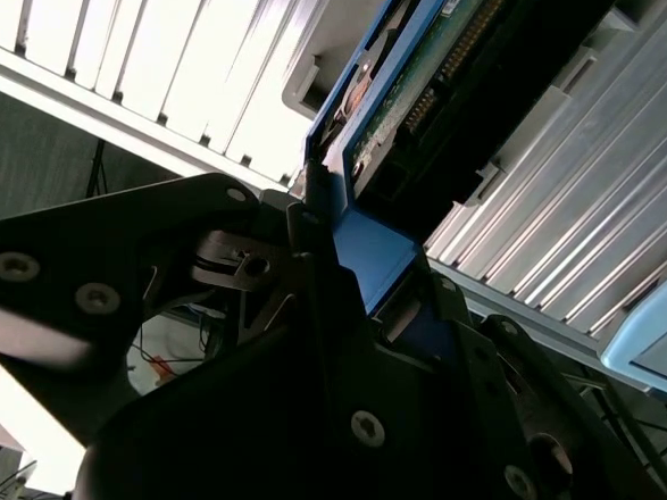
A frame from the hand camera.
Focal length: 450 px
Give the depth of the point at 7,5 relative to the camera.
A) 22.4 centimetres
B) 33.1 centimetres
C) 15.2 centimetres
D) 10.2 centimetres
=> B
Give the depth of the point at 155,53 relative to the camera.
A) 142.0 centimetres
B) 17.8 centimetres
C) 71.0 centimetres
D) 35.5 centimetres
=> D
Give the depth of the point at 359,418 relative to the camera.
A) 2.8 centimetres
B) 6.9 centimetres
C) 1.8 centimetres
D) 4.4 centimetres
=> B
Give the depth of the point at 511,283 relative to the camera.
A) 70.6 centimetres
B) 48.7 centimetres
C) 102.3 centimetres
D) 33.6 centimetres
=> B
